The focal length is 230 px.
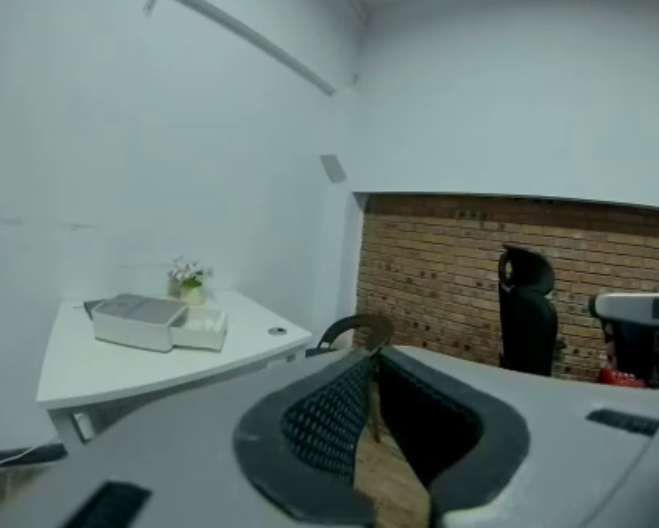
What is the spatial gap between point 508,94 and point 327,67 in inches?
47.41

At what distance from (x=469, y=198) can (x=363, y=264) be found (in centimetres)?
88.9

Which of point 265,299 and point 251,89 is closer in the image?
point 251,89

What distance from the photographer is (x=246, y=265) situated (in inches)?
51.41

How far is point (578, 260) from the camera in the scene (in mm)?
850

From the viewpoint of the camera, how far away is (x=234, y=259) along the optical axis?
4.081ft

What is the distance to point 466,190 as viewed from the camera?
111.4 cm

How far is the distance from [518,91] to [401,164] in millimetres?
846

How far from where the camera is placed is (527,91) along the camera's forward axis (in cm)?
81.6

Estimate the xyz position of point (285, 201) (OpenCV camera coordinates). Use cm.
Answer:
(-27.4, -37.8, 142.1)

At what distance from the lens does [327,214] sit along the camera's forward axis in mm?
1685

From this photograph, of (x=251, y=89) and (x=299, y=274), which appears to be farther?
(x=299, y=274)

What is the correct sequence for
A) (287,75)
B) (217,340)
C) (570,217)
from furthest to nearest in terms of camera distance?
(287,75) > (570,217) > (217,340)

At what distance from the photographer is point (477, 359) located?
1249 millimetres

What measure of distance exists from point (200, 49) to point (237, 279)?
1.188 m

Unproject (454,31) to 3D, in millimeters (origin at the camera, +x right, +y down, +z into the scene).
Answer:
(800, -1587, 1008)

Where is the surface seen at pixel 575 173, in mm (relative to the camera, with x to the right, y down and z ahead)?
(1214, -424, 736)

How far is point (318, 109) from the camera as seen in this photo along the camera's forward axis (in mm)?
1438

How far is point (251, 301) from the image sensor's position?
3.739 feet

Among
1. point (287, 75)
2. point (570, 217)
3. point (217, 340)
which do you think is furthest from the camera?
point (287, 75)

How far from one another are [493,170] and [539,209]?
0.360 meters

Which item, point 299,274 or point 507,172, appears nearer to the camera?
point 507,172

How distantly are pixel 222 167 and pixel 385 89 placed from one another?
1233 mm
